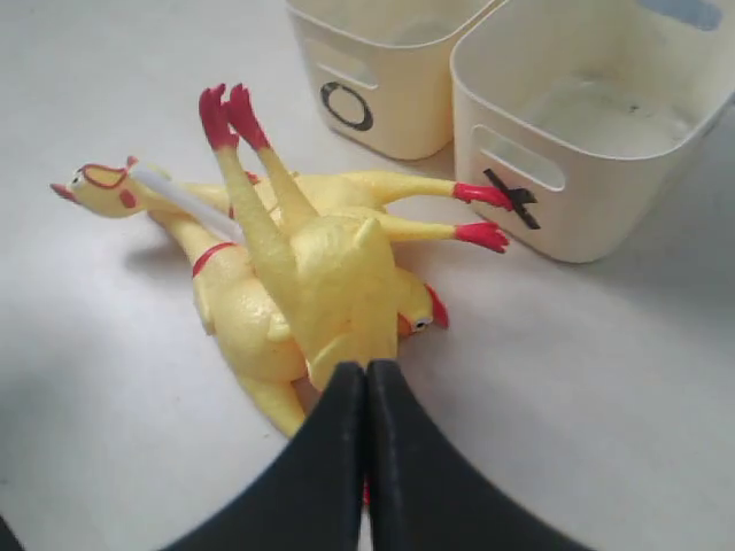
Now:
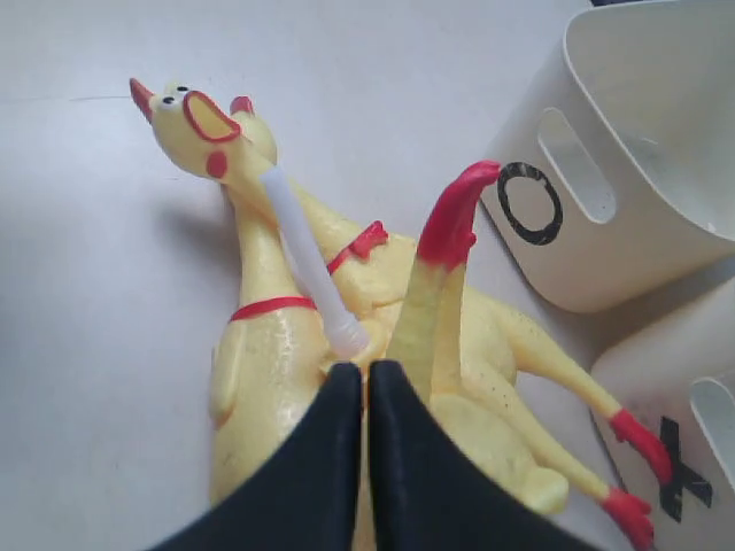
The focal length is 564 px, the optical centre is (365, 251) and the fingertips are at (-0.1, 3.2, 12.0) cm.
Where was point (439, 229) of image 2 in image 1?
[208, 129]
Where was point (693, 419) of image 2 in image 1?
[491, 159]
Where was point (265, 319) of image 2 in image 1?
[208, 264]
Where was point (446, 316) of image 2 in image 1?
[281, 184]
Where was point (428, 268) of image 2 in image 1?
[218, 151]
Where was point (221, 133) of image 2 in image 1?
[115, 179]
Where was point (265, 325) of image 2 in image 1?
[209, 267]
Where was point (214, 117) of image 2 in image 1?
[106, 173]
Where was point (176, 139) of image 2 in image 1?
[97, 201]
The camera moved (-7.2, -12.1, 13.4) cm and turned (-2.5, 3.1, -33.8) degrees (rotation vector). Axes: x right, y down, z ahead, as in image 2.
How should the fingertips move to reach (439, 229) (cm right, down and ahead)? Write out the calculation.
Match in image 1: (208, 129)
Lens distortion: small
Without the rotation = (208, 129) rotated by (2.5, -3.1, 33.8) degrees = (279, 25)
Disparity in y = 25 - 229 = -204 px
Pixels from centre = 25 - 251 = -226 px
Depth = (focal length · move down - pixels from centre · move ahead) / disparity = (564 · (-12.1) - (-226) · 13.4) / (-204) = (-6824.4 - (-3028.4)) / (-204) = -3796 / (-204) = 18.6 cm
Right of the camera = (x - centre x) · depth / focal length = (439 - 365) · 18.6 / 564 = 2.4 cm
Down from the camera = (y - centre y) · depth / focal length = (229 - 251) · 18.6 / 564 = -0.7 cm
From the fingertips = (right, down, depth) - fingertips = (2.4, -0.7, 18.6) - (-0.1, 3.2, 12.0) = (2.5, -3.9, 6.6) cm
Would closing now pinch that exact spot? no
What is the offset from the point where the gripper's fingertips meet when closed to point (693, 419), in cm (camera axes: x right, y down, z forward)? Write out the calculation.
Match in image 1: (491, 159)
Lens distortion: small
Without the rotation = (491, 159) rotated by (2.5, -3.1, 33.8) degrees = (498, 213)
Disparity in y = 213 - 419 = -206 px
Pixels from centre = 213 - 251 = -38 px
Depth = (focal length · move down - pixels from centre · move ahead) / disparity = (564 · (-12.1) - (-38) · 13.4) / (-206) = (-6824.4 - (-509.2)) / (-206) = -6315.2 / (-206) = 30.7 cm
Right of the camera ≈ 17.6 cm
Down from the camera ≈ 9.0 cm
From the fingertips = (right, down, depth) - fingertips = (17.6, 9.0, 30.7) - (-0.1, 3.2, 12.0) = (17.7, 5.8, 18.7) cm
Would closing now pinch that exact spot? no
